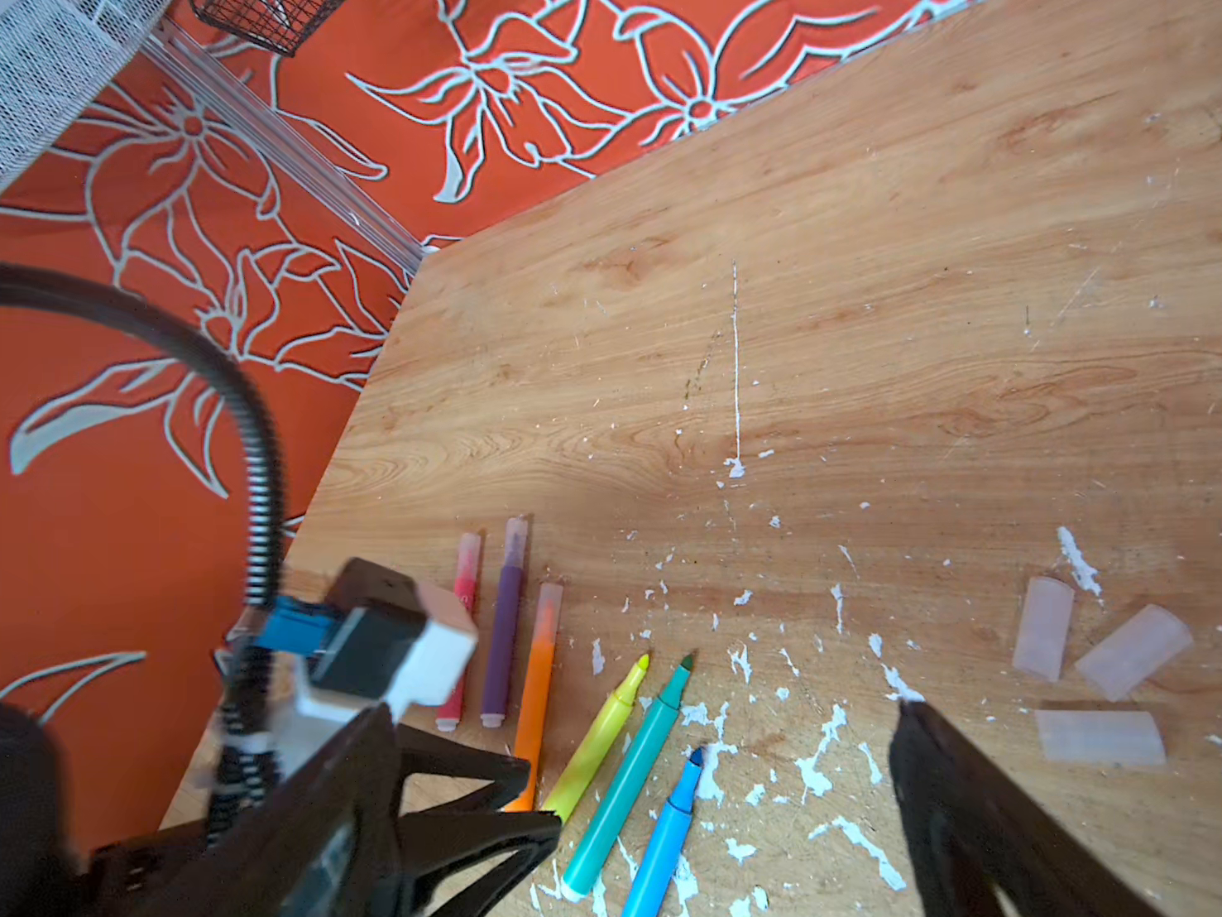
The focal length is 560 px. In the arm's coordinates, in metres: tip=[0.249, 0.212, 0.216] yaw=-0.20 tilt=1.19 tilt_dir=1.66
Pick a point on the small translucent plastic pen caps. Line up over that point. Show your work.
Small translucent plastic pen caps: pixel (1043, 638)
Spot straight below the gripper: (929, 812)
Error right in the picture ≈ 0.060 m
Error up in the picture ≈ 0.054 m
Picture right, in the arm's axes = (cos(yaw), sin(yaw)) = (cos(-0.20), sin(-0.20)) = (0.980, -0.199)
Picture up, in the arm's axes = (-sin(yaw), cos(yaw)) = (0.199, 0.980)
Move = error right × picture right + error up × picture up = 0.060 × (0.980, -0.199) + 0.054 × (0.199, 0.980) = (0.070, 0.041) m
Target = tip + move = (0.249, 0.212) + (0.070, 0.041) = (0.319, 0.253) m
Distance to move = √(0.070² + 0.041²) = 0.081 m
Lined up to begin with (within 0.02 m)? 0.081 ≥ 0.02, so no
